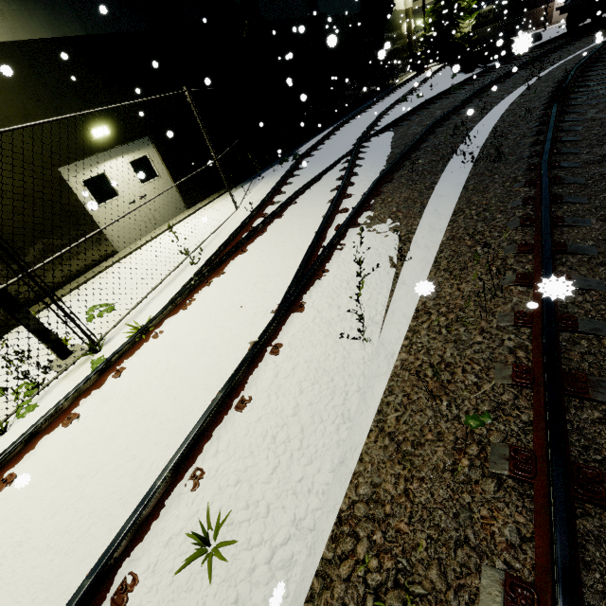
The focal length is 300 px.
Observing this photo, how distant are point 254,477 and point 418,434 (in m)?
1.32

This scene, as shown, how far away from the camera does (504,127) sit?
781 centimetres

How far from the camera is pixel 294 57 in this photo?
15.4 meters

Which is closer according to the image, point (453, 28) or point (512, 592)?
point (512, 592)

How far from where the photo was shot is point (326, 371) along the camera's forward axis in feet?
10.00

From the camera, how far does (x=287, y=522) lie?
6.89ft

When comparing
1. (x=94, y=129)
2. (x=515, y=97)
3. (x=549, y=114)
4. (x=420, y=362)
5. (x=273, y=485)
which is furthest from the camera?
(x=515, y=97)

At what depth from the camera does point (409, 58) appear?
31.0m

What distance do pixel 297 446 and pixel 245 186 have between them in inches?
435

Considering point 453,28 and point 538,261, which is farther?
point 453,28

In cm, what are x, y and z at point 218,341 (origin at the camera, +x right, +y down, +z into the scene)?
(-108, 49, 388)

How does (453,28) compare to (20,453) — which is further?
(453,28)

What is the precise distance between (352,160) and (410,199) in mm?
3306

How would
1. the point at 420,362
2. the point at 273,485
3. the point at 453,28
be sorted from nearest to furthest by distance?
the point at 273,485
the point at 420,362
the point at 453,28

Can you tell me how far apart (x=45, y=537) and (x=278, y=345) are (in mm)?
2500

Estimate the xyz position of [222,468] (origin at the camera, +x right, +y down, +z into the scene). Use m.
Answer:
(-0.66, 1.35, 2.47)

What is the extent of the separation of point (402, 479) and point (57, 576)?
2.58 metres

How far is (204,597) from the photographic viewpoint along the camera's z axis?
1870 mm

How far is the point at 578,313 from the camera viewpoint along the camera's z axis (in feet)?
8.82

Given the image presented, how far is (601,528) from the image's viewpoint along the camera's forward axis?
1609 mm

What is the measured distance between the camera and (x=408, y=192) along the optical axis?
614 cm

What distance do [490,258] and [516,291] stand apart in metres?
0.74

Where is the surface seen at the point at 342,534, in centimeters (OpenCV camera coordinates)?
(26, 154, 202)
